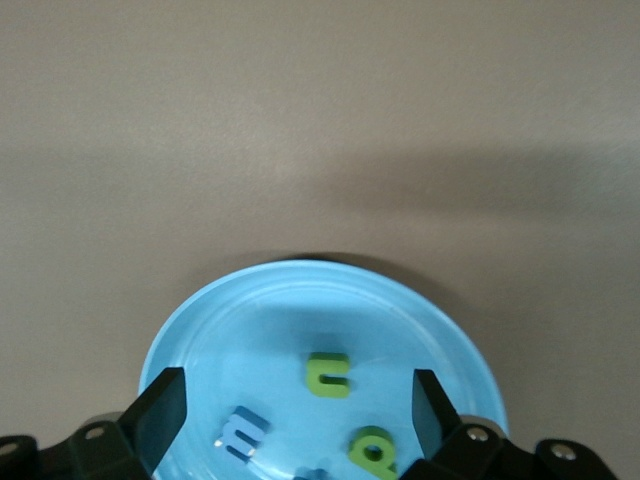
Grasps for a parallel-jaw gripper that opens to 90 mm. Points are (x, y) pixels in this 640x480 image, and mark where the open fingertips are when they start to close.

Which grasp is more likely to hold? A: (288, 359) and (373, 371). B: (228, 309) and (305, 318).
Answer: A

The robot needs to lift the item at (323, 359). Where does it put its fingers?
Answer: [[291, 370], [369, 376]]

